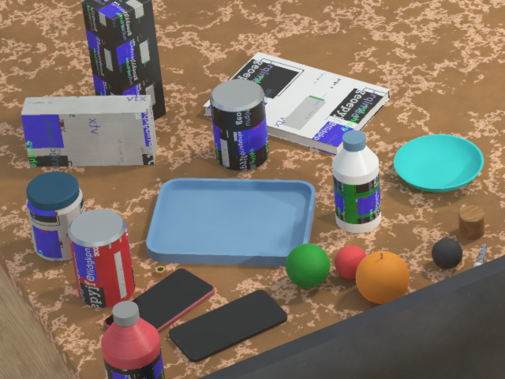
Depth to the bowl at (439, 163), please. Roughly is fine. Answer: about 9 feet
What distance separates the jar at (53, 212) from the bowl at (439, 163)? Roughly is fine. Answer: about 2 feet
From this vantage point, how far off is the ball at (308, 265)? Roughly is fine. Answer: about 8 feet
Tell me the distance from the viewpoint to the can at (101, 258). Roughly is fine. Answer: about 8 feet
